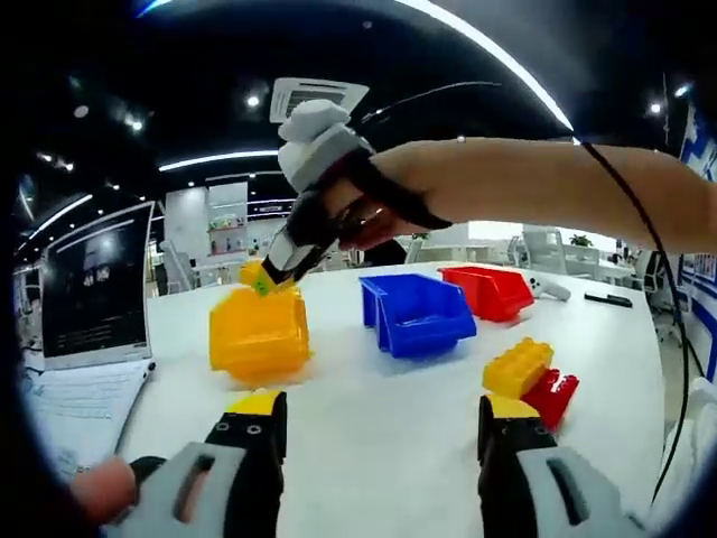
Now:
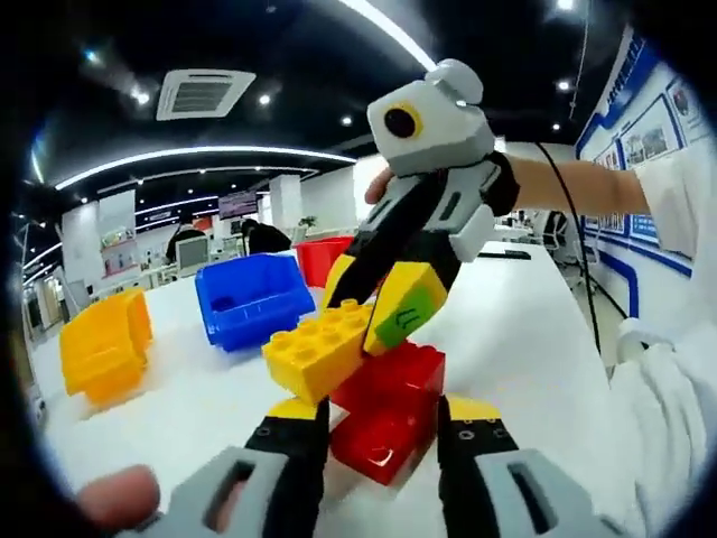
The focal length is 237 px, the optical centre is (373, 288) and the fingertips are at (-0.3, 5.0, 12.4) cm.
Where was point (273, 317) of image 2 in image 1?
[446, 337]
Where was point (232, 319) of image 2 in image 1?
[410, 333]
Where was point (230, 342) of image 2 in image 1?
[406, 351]
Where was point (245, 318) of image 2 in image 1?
[421, 334]
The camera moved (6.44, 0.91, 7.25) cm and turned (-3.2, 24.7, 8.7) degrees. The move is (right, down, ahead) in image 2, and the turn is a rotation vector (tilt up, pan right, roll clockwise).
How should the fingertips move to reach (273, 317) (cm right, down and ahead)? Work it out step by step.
Same point in image 1: (446, 337)
Lens distortion: too large to triangulate
Depth ≈ 20.8 cm
Right of the camera ≈ -9.4 cm
Down from the camera ≈ 2.8 cm
From the fingertips = (right, down, depth) - fingertips = (-9.4, 2.8, 20.8) - (-0.3, 5.0, 12.4) = (-9.1, -2.2, 8.4) cm
If I closed now, would that point be between the fingertips? no
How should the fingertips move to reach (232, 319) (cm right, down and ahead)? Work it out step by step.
Same point in image 1: (410, 333)
Lens distortion: too large to triangulate
Depth ≈ 18.4 cm
Right of the camera ≈ -12.6 cm
Down from the camera ≈ 2.8 cm
From the fingertips = (right, down, depth) - fingertips = (-12.6, 2.8, 18.4) - (-0.3, 5.0, 12.4) = (-12.3, -2.2, 6.0) cm
If I closed now, would that point be between the fingertips? no
